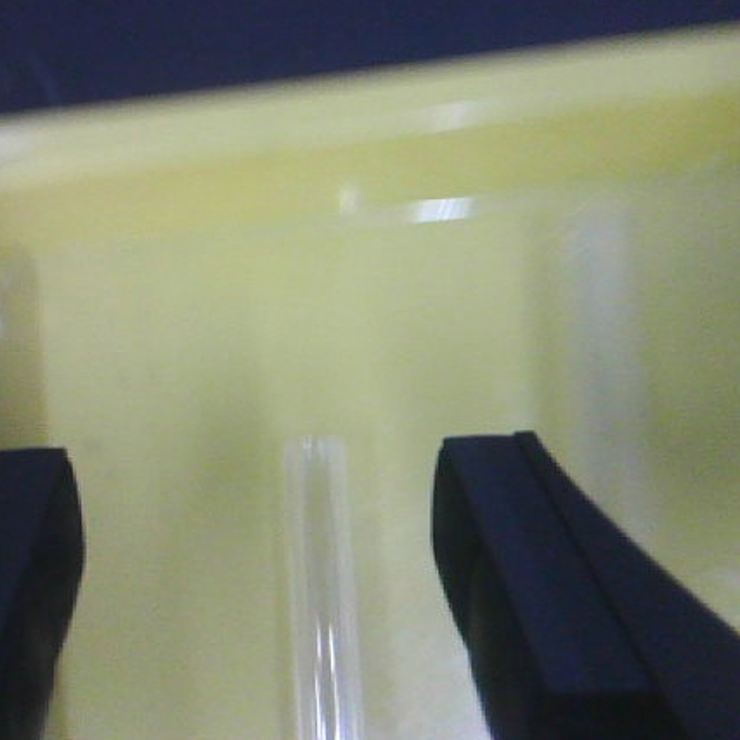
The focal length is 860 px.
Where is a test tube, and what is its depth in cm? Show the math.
Position in the image: (318, 531)
Edges: (291, 590), (352, 587)
Size in the image = √((352 − 291)² + (590 − 587)²) = 61 px
Actual size ≈ 1.5 cm
Distance = focal length × actual size ÷ size in the image = 860 × 1.5 ÷ 61 = 21.1 cm
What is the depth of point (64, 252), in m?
0.24
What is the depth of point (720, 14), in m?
0.26
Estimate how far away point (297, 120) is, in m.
0.22
